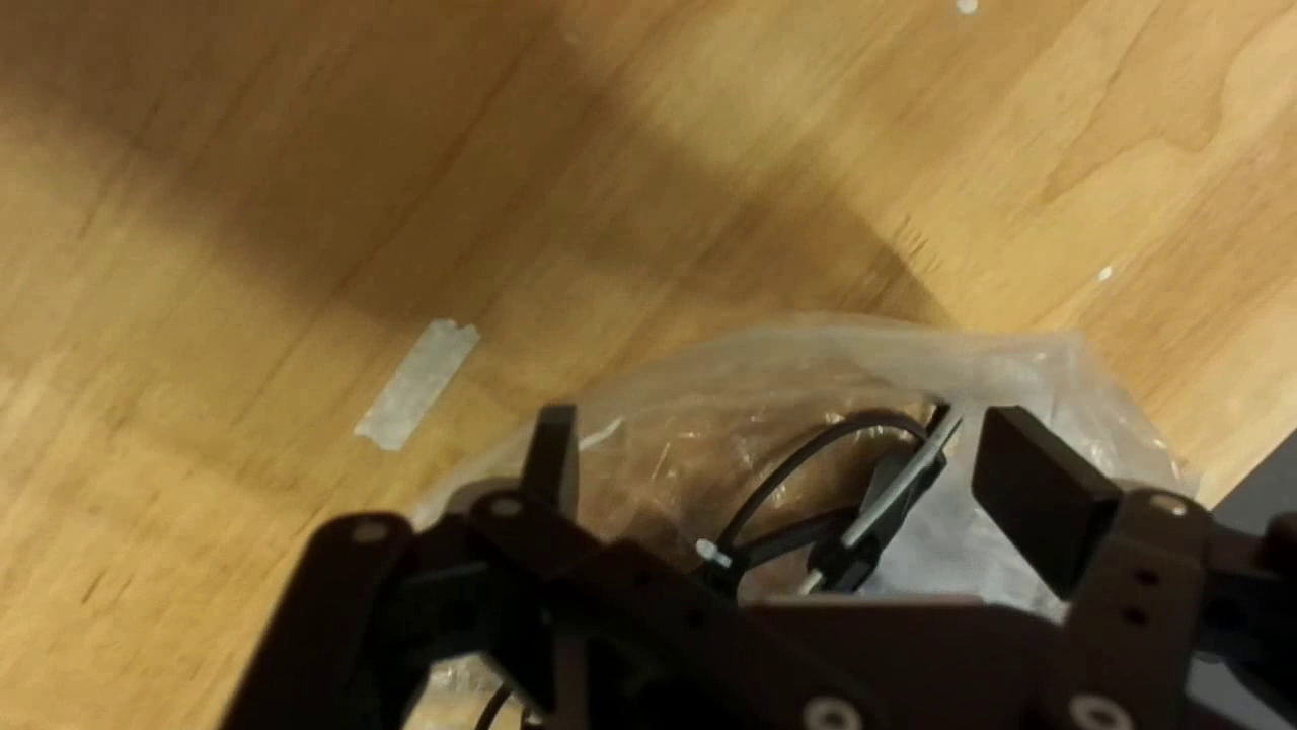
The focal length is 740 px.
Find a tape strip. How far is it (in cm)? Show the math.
Pixel: (417, 386)
Opposite edges: (374, 443), (459, 325)
Size in pixels = sqrt((459 - 374)^2 + (443 - 325)^2) = 145 px
Real size ≈ 4.1 cm
Depth = focal length * real size / size in pixels = 740 * 4.1 / 145 = 20.9 cm
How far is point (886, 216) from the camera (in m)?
0.222
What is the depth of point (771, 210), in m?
0.212
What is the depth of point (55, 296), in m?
0.170
